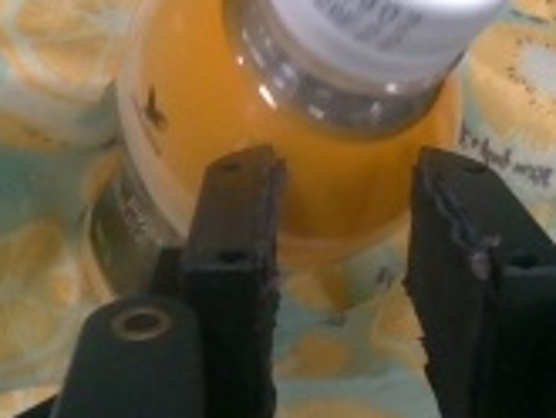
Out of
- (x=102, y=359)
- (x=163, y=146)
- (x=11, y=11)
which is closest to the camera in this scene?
(x=102, y=359)

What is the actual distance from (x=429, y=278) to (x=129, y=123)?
55mm

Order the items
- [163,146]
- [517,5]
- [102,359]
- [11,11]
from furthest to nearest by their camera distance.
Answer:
[517,5], [11,11], [163,146], [102,359]

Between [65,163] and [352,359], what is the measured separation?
8.6cm

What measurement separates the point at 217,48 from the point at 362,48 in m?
0.02

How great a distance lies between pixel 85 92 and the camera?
0.492 ft

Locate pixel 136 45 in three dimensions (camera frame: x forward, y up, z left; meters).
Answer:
(0.113, 0.026, 0.022)

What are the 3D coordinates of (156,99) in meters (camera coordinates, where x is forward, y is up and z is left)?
(0.106, 0.016, 0.018)

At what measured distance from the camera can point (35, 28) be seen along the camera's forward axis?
0.500 feet

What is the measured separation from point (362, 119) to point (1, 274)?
0.14 meters

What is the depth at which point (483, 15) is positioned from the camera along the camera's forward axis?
77 millimetres

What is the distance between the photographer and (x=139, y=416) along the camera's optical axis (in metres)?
0.06

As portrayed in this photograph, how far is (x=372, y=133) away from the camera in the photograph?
0.10 meters

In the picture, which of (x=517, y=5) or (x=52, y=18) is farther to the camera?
(x=517, y=5)

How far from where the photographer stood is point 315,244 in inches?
4.60

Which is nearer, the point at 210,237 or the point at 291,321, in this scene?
the point at 210,237

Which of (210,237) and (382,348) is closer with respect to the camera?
(210,237)

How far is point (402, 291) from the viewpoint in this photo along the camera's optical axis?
18.1 cm

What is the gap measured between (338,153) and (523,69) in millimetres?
140

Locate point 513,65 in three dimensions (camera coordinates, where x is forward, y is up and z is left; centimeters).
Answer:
(22.0, 4.3, -7.1)

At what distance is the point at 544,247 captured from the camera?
78 millimetres

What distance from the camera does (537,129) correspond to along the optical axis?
0.21m

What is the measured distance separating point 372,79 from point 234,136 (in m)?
0.02
